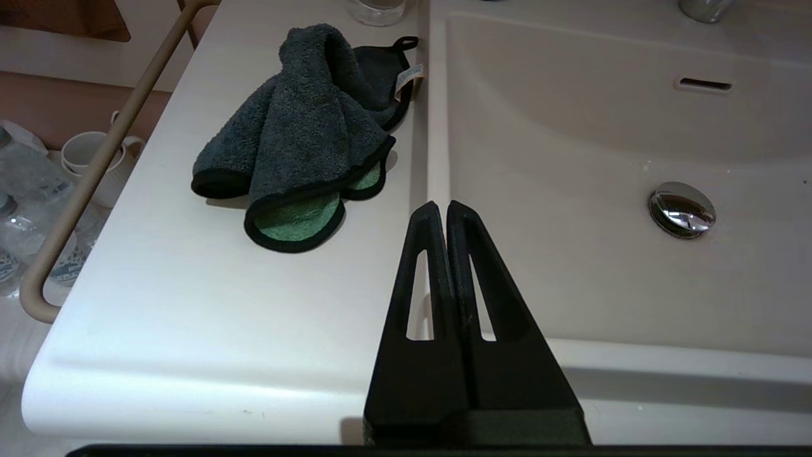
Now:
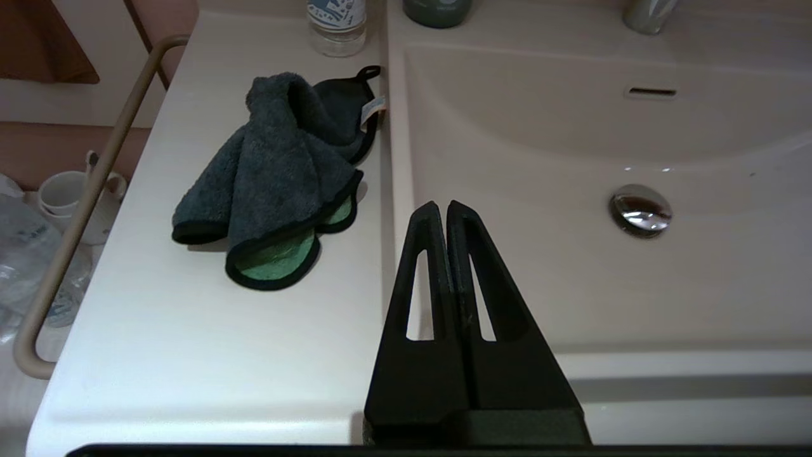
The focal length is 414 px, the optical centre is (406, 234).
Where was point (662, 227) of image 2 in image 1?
[703, 229]
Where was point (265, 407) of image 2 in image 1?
[275, 372]
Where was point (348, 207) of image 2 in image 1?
[376, 175]
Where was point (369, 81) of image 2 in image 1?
[405, 52]
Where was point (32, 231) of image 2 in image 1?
[53, 187]
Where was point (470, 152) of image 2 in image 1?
[505, 134]
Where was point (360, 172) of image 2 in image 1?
[393, 139]
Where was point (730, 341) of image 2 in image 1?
[777, 353]
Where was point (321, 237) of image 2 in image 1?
[346, 203]
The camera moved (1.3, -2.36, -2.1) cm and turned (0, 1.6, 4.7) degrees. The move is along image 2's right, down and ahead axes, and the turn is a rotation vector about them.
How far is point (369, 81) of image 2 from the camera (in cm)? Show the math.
Match in image 1: (405, 52)
Lens distortion: small
With the camera's turn undone = (405, 52) rotated by (0, -1.6, -4.7) degrees = (379, 53)
Shift in y = 53 - 81 = -28 px
Pixels from centre = 53 - 234 = -181 px
Depth = (focal length * move down - pixels from centre * move ahead) / shift = (414 * (-2.36) - (-181) * (-2.1)) / (-28) = (-977.04 - 380.1) / (-28) = -1357.14 / (-28) = 48.5 cm
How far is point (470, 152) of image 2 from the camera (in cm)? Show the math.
Match in image 1: (505, 134)
Lens distortion: small
With the camera's turn undone = (505, 134) rotated by (0, -1.6, -4.7) degrees = (484, 127)
Shift in y = 127 - 152 = -25 px
Pixels from centre = 127 - 234 = -107 px
Depth = (focal length * move down - pixels from centre * move ahead) / shift = (414 * (-2.36) - (-107) * (-2.1)) / (-25) = (-977.04 - 224.7) / (-25) = -1201.74 / (-25) = 48.1 cm
